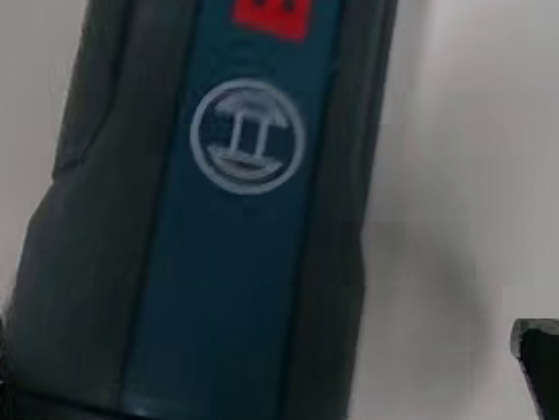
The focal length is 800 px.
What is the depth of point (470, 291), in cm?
11.1
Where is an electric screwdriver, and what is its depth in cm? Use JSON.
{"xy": [177, 366], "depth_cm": 7.8}
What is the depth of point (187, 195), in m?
0.082
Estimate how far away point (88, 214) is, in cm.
8.3
